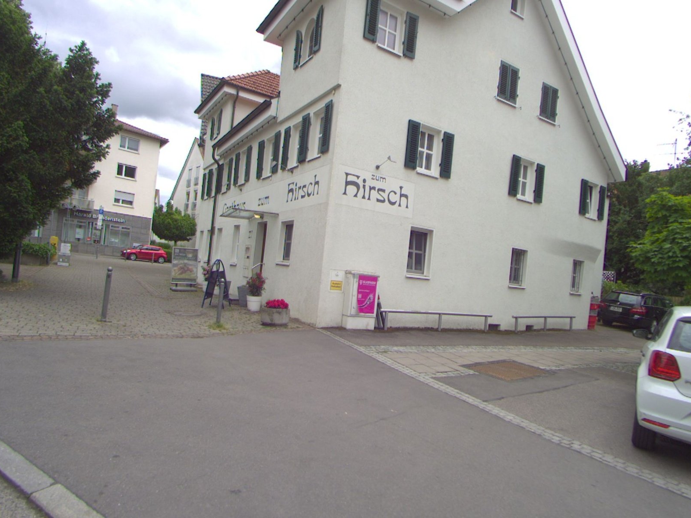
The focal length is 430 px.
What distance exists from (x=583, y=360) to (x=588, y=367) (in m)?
0.76

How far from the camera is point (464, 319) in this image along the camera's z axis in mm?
11420

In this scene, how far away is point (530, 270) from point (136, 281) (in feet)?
51.0

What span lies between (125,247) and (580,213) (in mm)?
40209

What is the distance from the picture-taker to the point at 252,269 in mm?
13344

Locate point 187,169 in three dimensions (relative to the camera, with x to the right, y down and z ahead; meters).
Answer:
(-20.25, -10.98, 55.23)

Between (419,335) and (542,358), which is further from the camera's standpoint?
(419,335)

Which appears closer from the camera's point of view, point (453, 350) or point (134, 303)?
point (453, 350)

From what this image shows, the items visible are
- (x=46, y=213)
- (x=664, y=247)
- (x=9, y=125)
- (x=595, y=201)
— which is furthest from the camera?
(x=595, y=201)

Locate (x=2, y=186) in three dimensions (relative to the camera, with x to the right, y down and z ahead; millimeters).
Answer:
(-7135, -1457, 9032)

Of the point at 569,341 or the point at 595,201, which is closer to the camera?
the point at 569,341

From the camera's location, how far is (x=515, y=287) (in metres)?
12.5

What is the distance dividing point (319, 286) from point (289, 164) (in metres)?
3.98

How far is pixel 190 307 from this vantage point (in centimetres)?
1111

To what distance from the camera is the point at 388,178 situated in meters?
10.2

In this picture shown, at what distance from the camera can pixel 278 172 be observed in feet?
40.3

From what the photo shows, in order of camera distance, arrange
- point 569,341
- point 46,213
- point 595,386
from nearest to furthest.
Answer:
point 595,386, point 46,213, point 569,341

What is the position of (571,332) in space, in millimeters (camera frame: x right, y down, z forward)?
(7344, 2284, 13653)

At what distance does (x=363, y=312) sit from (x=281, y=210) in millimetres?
3947

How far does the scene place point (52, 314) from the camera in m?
7.33

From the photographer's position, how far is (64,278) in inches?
579

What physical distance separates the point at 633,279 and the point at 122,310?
28595 mm

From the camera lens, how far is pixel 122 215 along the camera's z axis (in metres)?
41.0
